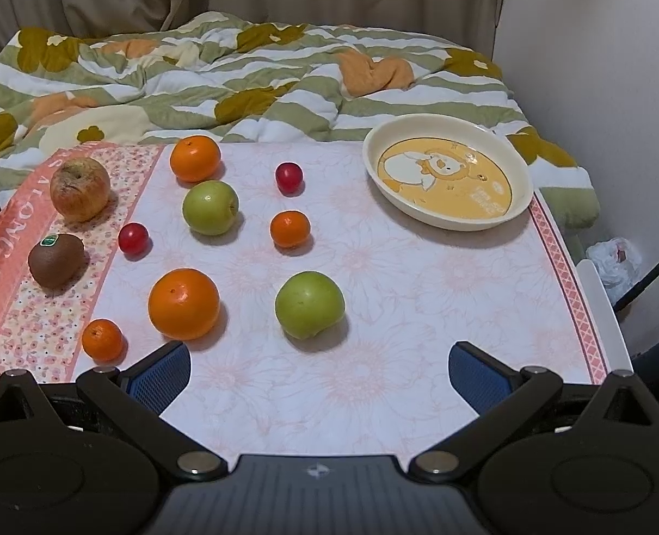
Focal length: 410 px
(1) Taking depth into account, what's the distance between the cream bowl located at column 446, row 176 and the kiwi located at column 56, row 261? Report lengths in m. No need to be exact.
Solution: My estimate is 0.43 m.
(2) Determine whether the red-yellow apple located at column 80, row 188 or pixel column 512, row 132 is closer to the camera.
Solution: The red-yellow apple located at column 80, row 188 is closest.
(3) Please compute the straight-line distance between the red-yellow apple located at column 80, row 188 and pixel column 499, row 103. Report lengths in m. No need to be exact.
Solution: I get 0.95 m.
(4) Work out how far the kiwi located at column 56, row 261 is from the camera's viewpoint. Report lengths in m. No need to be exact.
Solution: Roughly 0.33 m.
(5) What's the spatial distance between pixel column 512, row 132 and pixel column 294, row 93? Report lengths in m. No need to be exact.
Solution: Just about 0.50 m.
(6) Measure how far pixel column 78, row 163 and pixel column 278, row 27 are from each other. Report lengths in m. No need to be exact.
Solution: Close to 1.13 m.
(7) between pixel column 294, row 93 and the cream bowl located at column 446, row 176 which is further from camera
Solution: Pixel column 294, row 93, by depth.
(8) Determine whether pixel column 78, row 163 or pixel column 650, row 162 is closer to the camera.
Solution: Pixel column 78, row 163 is in front.
